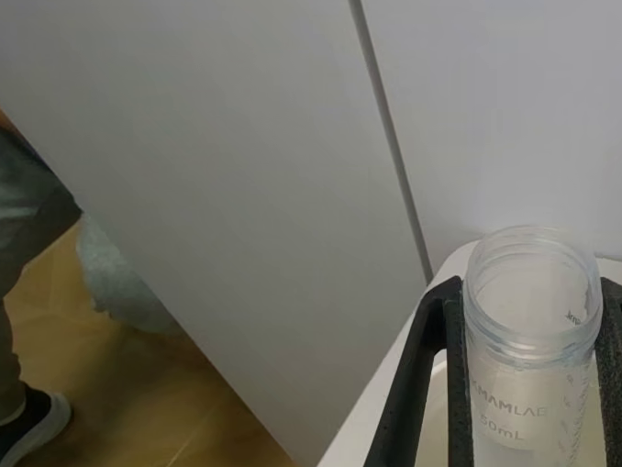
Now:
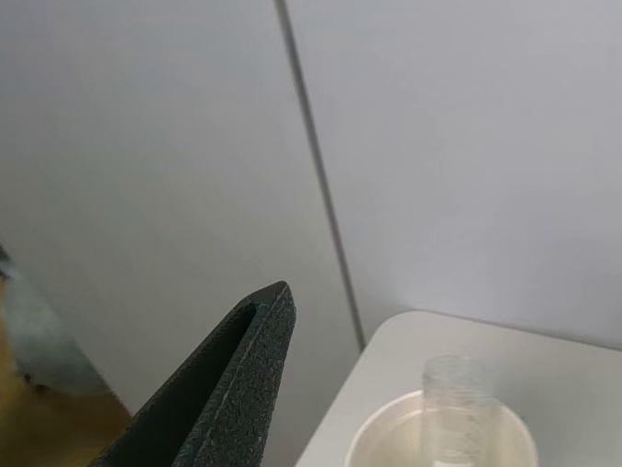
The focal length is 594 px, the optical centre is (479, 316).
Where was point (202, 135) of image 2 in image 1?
[228, 15]
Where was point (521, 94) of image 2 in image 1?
out of view
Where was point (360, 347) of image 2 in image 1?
[427, 279]
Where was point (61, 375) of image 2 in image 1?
[136, 312]
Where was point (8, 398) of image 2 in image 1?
[108, 333]
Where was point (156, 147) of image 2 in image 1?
[181, 37]
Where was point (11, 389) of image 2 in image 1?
[110, 324]
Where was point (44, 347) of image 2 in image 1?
[116, 282]
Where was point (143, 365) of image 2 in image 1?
[207, 302]
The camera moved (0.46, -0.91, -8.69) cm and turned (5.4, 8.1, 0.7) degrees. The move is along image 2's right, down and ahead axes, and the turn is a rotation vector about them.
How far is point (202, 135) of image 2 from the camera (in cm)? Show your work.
Match in image 1: (228, 15)
Lens distortion: small
Corrected for the turn = (228, 15) rotated by (-5.4, -8.1, -0.7) degrees = (132, 67)
Parallax in x = 132 − 202 = -70 px
Pixels from centre = 132 − 479 = -347 px
Depth = (focal length × move right − pixels from centre × move ahead) ÷ parallax = (594 × 0.46 − (-347) × (-8.69)) ÷ (-70) = (273.24 − 3015.43) ÷ (-70) = -2742.19 ÷ (-70) = 39.2 cm
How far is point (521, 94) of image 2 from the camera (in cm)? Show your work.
Match in image 1: out of view, so can't triangulate
Estimated depth ≈ 30.8 cm
